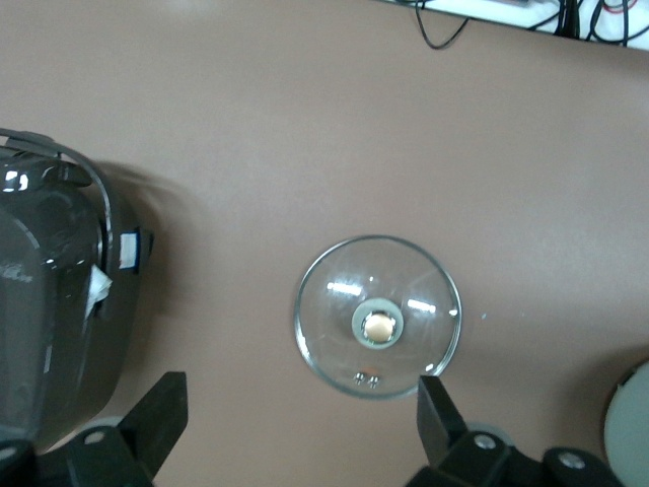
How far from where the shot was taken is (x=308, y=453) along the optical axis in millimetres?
587

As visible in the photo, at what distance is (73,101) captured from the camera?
597mm

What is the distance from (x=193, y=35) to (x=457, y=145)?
1.396ft

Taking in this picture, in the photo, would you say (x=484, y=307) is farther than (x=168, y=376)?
Yes

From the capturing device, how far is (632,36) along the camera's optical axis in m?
0.547

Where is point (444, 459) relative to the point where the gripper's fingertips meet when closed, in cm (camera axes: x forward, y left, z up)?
(-6.6, -4.0, 0.9)

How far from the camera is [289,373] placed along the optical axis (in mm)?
587

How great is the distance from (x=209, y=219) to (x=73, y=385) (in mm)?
270

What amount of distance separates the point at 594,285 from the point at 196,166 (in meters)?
0.605

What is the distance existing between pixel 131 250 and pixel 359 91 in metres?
0.384

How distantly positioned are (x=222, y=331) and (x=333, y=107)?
371 millimetres

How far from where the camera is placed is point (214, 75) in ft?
1.914

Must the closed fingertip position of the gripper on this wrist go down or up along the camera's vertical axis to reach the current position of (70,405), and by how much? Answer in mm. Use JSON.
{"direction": "down", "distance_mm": 121}

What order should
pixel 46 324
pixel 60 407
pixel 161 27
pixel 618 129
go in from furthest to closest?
pixel 161 27 → pixel 618 129 → pixel 60 407 → pixel 46 324

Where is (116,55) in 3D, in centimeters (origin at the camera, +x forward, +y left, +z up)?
(59.1, 32.1, 29.2)

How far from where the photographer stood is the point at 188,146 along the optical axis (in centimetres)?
58.8

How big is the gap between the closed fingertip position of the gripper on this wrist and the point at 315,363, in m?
0.432

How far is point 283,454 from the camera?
0.590m

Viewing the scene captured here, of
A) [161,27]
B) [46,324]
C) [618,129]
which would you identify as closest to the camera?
[46,324]

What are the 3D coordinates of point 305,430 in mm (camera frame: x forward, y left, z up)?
(587, 33, -274)

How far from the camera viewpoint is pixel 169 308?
0.596 meters

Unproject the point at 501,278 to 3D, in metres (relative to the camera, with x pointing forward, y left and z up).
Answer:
(0.564, -0.250, -0.044)

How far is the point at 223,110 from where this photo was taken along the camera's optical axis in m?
0.584

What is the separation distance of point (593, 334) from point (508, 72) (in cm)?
39.4

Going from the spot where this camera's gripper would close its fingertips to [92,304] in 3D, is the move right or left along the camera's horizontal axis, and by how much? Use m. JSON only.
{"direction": "left", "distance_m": 0.256}

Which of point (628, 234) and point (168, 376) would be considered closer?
point (168, 376)
